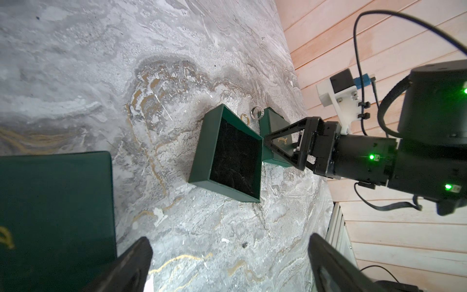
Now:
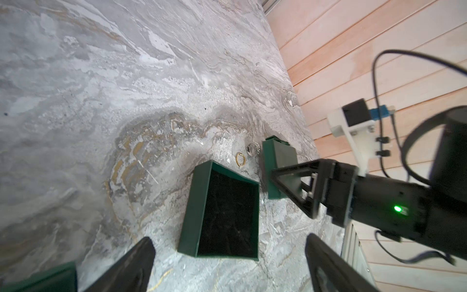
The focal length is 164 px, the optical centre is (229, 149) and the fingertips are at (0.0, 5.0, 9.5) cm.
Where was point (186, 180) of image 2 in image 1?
[196, 124]
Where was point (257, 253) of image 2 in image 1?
[259, 197]
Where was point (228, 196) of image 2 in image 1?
[234, 144]
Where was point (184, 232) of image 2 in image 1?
[195, 167]
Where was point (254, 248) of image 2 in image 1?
[256, 193]
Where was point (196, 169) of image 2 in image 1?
[206, 116]
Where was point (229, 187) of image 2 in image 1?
[235, 137]
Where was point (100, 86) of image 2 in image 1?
[121, 17]
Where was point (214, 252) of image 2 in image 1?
[222, 183]
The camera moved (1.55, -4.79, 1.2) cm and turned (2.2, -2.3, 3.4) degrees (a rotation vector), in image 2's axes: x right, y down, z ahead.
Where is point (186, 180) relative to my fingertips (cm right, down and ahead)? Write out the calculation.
Same point in image 1: (196, 124)
Lens distortion: small, but non-square pixels can throw off triangulation
Depth ≈ 17.7 cm
Right of the camera ≈ -4.6 cm
Down from the camera ≈ 3.1 cm
Offset = (right, down, depth) - fingertips = (-4.6, 3.1, 17.7) - (0.0, 5.0, 9.5) = (-4.6, -1.9, 8.2) cm
Would the fingertips close on that exact spot? no
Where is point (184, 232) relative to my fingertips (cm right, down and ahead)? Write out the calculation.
Same point in image 1: (195, 167)
Lens distortion: small
Without the rotation = (195, 167) rotated by (-2.2, 2.3, -3.4) degrees = (203, 175)
Parallax in y = 175 - 232 = -57 px
Pixels from centre = 175 - 149 = 26 px
Depth = (focal length × move down - pixels from centre × move ahead) / parallax = (164 × (-4.79) - 26 × 1.2) / (-57) = (-785.56 - 31.2) / (-57) = -816.76 / (-57) = 14.3 cm
Right of the camera ≈ -3.9 cm
Down from the camera ≈ 6.8 cm
Offset = (right, down, depth) - fingertips = (-3.9, 6.8, 14.3) - (0.0, 5.0, 9.5) = (-3.9, 1.8, 4.8) cm
Would the fingertips close on that exact spot? no
